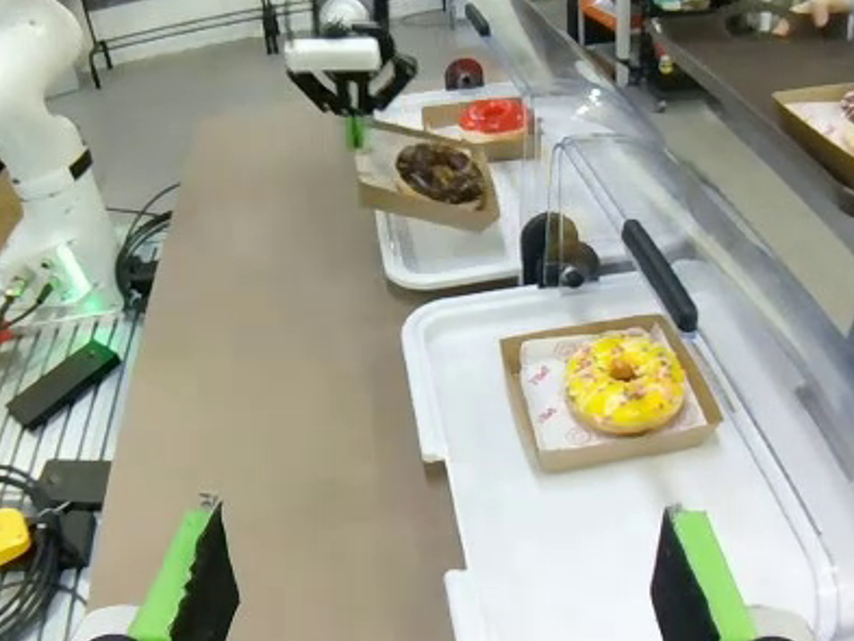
Is the yellow donut or the white plastic display tray at (x=559, y=639) the nearer one?
Going with the white plastic display tray.

Which is further off, the cardboard box at (x=659, y=442) or the shallow brown cardboard tray at (x=385, y=198)?
the shallow brown cardboard tray

Tell me if the yellow donut would slide into a 15 centimetres opening without touching the sides. (Y/N)
Y

